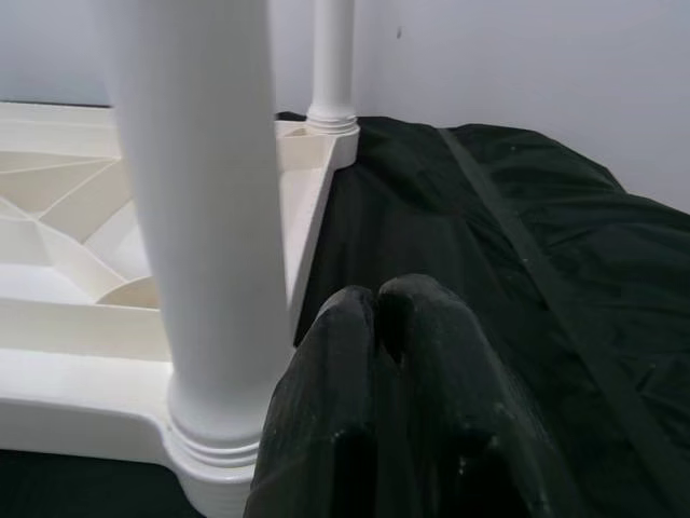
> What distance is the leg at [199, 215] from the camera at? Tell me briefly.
Roughly 9.9 cm.
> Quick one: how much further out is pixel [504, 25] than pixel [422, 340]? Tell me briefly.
Depth difference is 39.1 cm.
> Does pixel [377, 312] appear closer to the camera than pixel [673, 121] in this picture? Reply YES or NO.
YES
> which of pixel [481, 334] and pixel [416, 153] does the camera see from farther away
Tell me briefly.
Farther: pixel [416, 153]
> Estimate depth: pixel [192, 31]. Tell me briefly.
It's about 8.3 cm away.
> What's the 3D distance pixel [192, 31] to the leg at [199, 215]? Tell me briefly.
approx 3.7 cm
